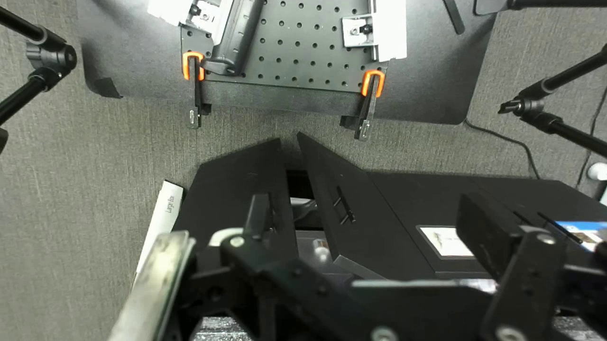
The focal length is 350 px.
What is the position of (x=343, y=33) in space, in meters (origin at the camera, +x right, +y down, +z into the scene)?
(0.058, -0.203, 0.511)

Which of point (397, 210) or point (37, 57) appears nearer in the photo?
point (37, 57)

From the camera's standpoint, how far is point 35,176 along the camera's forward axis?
4.285 ft

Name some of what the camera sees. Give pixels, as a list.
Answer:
- counter [219,327]

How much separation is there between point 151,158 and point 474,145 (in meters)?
1.28

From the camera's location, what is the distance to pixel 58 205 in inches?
53.53

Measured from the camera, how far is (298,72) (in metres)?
0.53

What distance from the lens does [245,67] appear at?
1.714 ft

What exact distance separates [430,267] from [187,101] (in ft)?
2.09

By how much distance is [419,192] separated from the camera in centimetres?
121.4

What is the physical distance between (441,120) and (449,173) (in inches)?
37.07

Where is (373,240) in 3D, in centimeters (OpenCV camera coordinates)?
(14.6, 14.4, 72.5)

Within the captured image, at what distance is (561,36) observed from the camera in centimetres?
126.7

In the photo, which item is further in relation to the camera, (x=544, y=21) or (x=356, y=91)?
(x=544, y=21)

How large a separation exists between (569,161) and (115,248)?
195.1 centimetres

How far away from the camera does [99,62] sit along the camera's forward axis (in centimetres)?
51.1

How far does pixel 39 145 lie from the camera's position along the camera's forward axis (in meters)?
1.26

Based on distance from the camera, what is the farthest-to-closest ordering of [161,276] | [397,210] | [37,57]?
[397,210] > [37,57] > [161,276]
